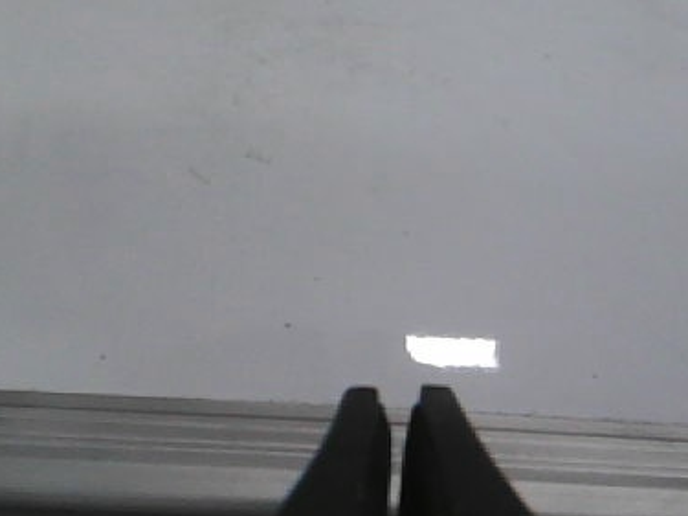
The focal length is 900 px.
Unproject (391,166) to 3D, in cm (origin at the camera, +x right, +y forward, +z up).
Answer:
(0.9, 17.3, 1.8)

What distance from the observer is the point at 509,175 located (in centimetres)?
17.3

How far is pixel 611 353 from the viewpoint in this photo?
0.565 feet

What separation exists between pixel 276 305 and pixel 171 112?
1.63 inches

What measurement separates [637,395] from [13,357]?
115 mm

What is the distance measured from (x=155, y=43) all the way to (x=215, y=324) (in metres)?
0.054

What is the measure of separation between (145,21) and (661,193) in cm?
10.5

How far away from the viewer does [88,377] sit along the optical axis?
170 millimetres

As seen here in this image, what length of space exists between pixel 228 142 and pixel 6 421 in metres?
0.062

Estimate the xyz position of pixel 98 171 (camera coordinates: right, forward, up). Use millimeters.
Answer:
(-46, 171, 16)

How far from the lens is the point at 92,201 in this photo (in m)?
0.171

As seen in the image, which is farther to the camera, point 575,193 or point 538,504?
point 575,193

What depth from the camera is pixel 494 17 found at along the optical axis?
0.569ft

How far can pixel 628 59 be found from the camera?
0.571ft

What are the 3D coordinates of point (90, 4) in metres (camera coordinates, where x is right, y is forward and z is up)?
(-0.048, 0.172, 0.048)

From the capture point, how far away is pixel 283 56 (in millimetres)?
173

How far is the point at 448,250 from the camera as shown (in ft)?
0.565

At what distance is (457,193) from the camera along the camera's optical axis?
173 millimetres

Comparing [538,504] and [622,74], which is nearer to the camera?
[538,504]

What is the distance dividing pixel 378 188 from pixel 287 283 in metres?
0.025
